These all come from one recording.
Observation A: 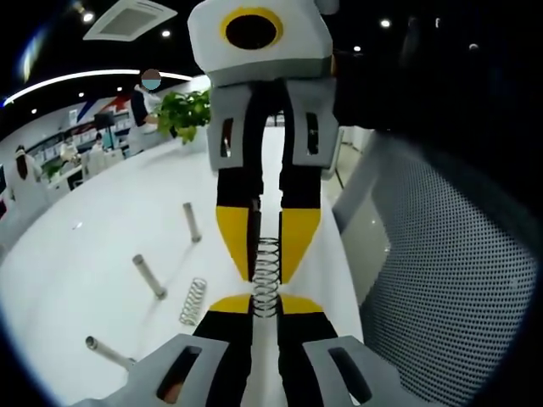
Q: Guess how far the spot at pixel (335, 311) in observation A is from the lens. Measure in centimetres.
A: about 14.5 centimetres
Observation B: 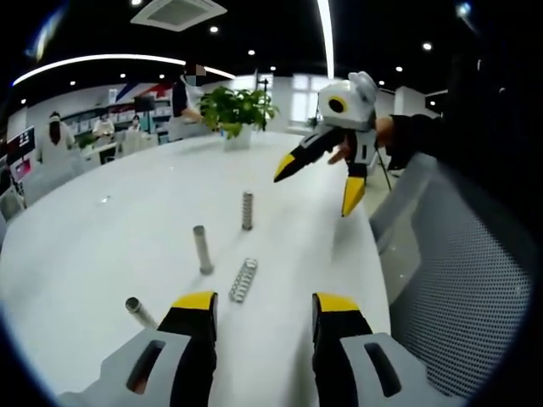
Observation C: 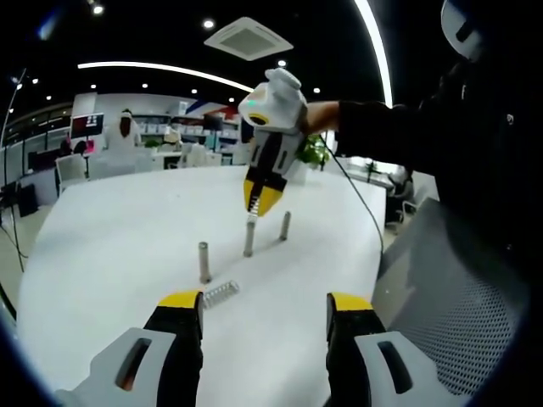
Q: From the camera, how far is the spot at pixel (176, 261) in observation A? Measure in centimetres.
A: about 20.3 centimetres
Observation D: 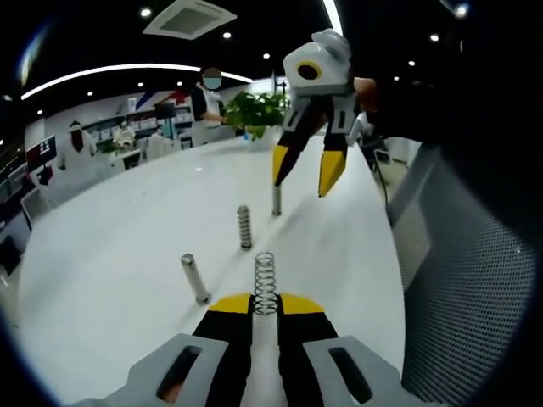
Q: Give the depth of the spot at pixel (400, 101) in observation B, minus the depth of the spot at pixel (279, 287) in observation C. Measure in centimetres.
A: 280.2 centimetres
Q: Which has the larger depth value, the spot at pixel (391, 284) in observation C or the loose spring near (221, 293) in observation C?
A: the spot at pixel (391, 284) in observation C
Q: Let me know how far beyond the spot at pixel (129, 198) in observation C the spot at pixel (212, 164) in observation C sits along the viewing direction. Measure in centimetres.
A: about 273.0 centimetres
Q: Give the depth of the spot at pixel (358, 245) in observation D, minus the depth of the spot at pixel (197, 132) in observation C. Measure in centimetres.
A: -430.8 centimetres
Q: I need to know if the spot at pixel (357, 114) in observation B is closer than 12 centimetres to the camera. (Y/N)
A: N
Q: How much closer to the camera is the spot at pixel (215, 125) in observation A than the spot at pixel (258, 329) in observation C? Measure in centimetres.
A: 5.7 centimetres
